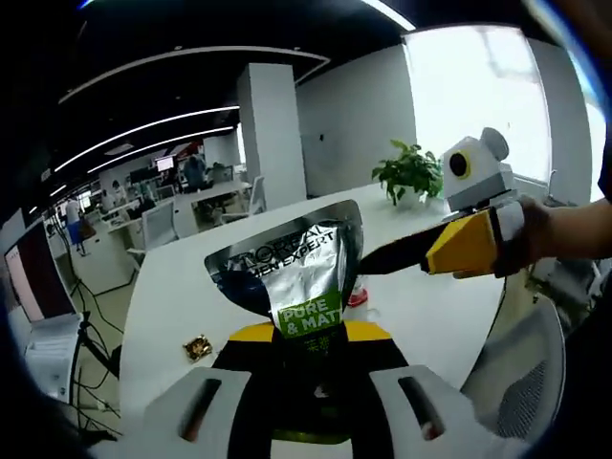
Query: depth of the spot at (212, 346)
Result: About 341 millimeters.
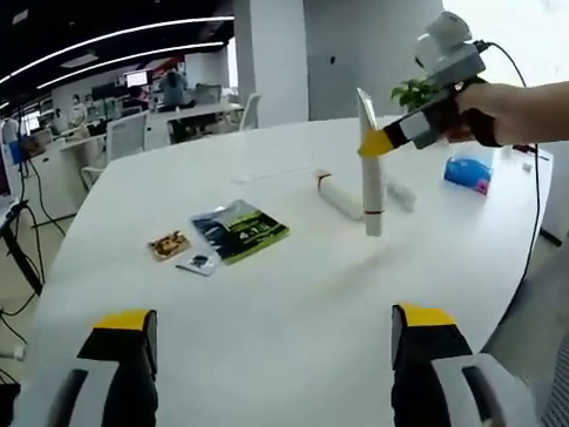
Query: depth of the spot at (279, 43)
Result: About 2534 millimeters.
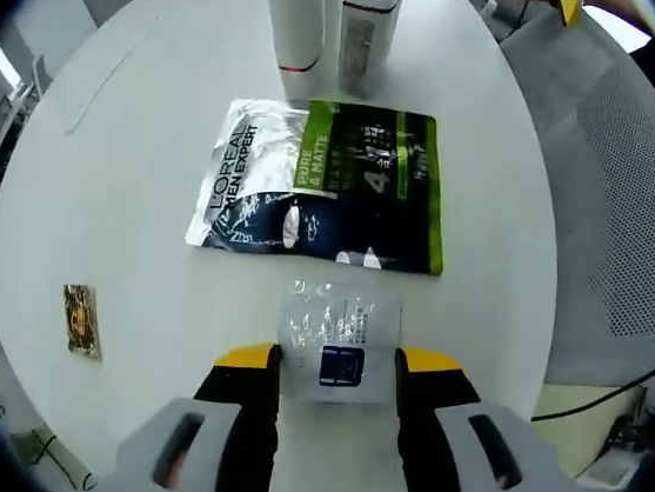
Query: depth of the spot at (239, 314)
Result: About 134 millimeters.
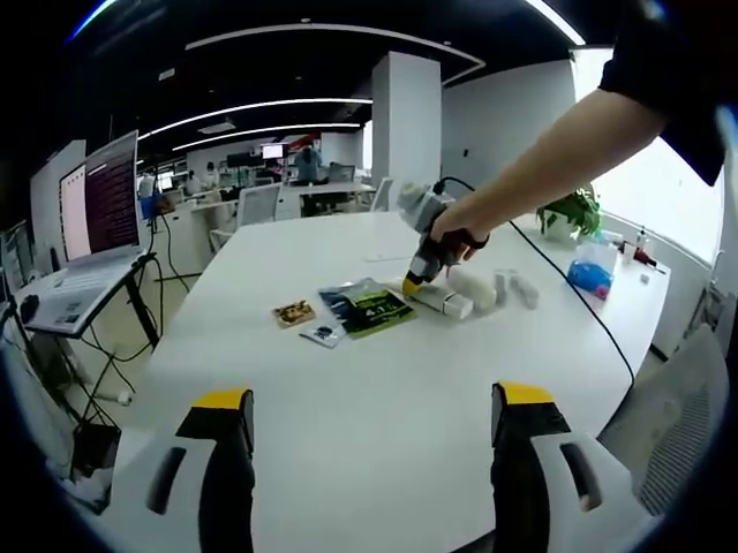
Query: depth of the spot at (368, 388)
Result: About 260 millimeters.
